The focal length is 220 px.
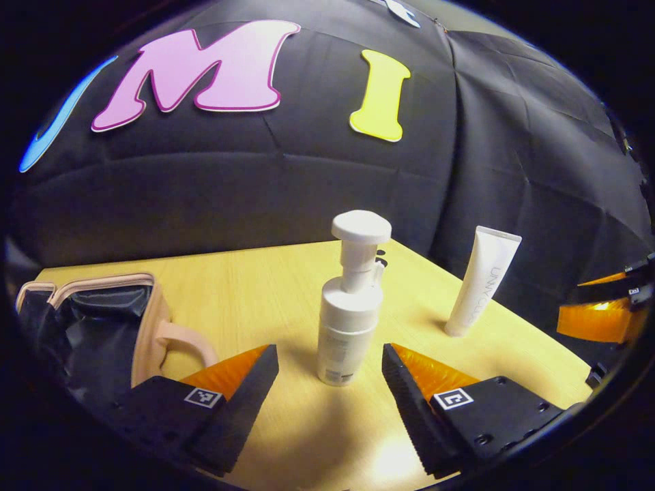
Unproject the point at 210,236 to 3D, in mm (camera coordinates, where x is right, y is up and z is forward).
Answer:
(-237, 22, 397)

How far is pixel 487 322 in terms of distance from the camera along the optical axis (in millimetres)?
267

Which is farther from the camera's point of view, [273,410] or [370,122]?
[370,122]

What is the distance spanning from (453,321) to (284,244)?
374 millimetres

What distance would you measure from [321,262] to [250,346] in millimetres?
245

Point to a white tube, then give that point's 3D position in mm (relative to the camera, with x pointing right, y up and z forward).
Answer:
[482,280], at (176, -45, 200)

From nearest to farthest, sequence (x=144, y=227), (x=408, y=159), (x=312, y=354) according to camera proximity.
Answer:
(x=312, y=354) < (x=144, y=227) < (x=408, y=159)

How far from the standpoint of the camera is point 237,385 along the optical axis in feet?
0.258

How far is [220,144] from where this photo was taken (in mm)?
305

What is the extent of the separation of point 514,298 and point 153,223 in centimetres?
101.1

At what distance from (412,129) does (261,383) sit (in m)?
0.608

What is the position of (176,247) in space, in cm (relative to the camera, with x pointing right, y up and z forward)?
(-31.5, -0.2, 37.6)

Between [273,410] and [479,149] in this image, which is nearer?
[273,410]

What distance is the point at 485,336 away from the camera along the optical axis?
0.235 metres

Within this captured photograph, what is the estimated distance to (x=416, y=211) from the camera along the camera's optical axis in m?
0.597

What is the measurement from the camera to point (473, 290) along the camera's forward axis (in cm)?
20.9

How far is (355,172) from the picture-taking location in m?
0.454

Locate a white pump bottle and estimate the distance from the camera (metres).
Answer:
(351, 303), 0.125 metres

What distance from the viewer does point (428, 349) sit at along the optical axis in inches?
8.94

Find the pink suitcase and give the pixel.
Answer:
(93,320)

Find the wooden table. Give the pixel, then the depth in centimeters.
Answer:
(250,286), 34.1 centimeters
